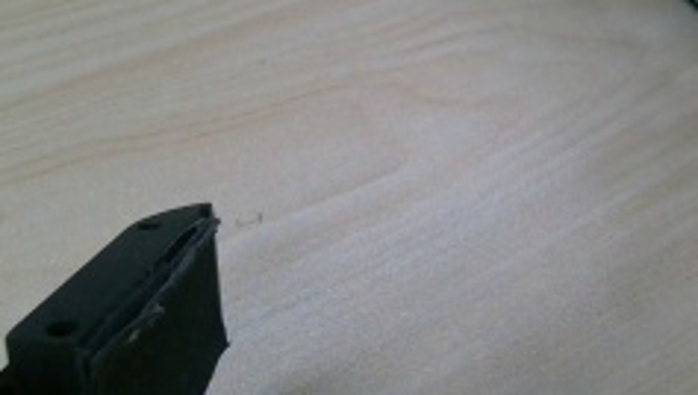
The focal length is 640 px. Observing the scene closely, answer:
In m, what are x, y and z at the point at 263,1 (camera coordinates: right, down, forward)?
(-0.023, -0.053, 0.178)

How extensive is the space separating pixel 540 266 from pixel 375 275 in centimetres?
3.4

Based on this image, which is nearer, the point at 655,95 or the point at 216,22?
the point at 655,95

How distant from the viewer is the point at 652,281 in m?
0.126

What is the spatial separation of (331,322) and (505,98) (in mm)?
70

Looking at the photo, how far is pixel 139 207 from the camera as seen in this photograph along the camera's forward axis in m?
0.145

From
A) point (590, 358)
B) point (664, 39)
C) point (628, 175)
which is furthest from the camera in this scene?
point (664, 39)

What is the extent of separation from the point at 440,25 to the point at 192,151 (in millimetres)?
72

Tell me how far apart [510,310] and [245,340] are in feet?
0.173

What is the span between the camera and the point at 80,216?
5.70 inches

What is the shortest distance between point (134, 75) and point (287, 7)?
0.142 ft

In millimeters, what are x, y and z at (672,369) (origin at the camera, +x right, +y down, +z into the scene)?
(62, 33, 117)

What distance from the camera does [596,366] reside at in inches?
4.65

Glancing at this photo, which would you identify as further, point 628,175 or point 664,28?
point 664,28

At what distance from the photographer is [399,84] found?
15.9 cm

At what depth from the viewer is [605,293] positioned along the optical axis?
0.413ft

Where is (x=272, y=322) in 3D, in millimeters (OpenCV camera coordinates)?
(-15, 25, 128)

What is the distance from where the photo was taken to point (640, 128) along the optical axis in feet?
0.482

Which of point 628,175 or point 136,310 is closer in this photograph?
point 136,310

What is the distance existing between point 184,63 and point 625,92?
11.1cm

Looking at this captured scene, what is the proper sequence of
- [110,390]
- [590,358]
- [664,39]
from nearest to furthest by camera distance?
[110,390] → [590,358] → [664,39]

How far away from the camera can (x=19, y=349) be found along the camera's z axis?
2.59 inches

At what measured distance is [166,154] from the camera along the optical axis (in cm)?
15.2
